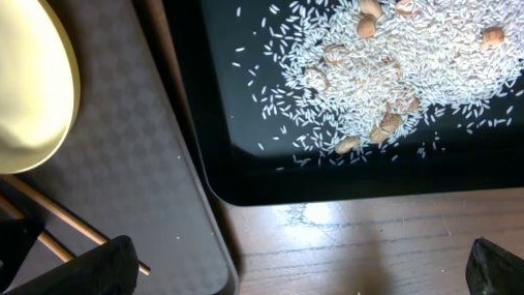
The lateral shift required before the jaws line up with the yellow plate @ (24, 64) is twenty-three centimetres left.
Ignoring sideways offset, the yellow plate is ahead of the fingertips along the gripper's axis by twenty centimetres.
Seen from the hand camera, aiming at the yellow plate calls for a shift up.
